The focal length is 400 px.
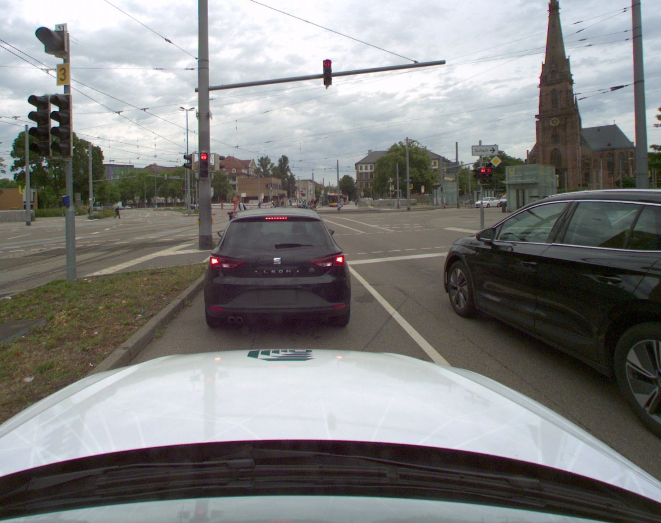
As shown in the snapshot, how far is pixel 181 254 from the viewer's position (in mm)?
11512

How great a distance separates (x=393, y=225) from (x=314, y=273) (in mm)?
22585

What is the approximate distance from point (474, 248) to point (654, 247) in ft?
6.93

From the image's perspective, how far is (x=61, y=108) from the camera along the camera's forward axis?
6054 millimetres

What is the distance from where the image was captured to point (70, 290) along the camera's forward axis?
6243 millimetres

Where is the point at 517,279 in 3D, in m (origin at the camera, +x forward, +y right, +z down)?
(4.41, 1.84, 0.15)

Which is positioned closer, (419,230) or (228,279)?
(228,279)

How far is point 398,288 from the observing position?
726 cm

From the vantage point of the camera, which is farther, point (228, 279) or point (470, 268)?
point (470, 268)

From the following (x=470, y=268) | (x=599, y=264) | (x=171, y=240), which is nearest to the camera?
(x=599, y=264)

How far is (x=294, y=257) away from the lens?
14.3 ft

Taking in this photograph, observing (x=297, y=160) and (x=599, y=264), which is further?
(x=297, y=160)

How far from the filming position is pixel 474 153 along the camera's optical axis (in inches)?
804

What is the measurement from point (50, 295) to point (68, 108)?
318 centimetres

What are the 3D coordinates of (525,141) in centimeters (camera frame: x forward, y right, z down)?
(3264, 1502, -944)

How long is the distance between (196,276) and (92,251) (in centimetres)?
835

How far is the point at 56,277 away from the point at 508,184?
127ft

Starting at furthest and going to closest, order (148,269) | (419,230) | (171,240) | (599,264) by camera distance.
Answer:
1. (419,230)
2. (171,240)
3. (148,269)
4. (599,264)

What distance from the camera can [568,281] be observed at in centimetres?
353

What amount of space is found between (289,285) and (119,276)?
15.7 ft

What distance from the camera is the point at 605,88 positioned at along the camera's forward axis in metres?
19.1

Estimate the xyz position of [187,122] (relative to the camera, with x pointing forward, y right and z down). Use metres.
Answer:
(49.12, -19.41, -18.24)

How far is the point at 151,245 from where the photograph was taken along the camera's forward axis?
49.2 ft
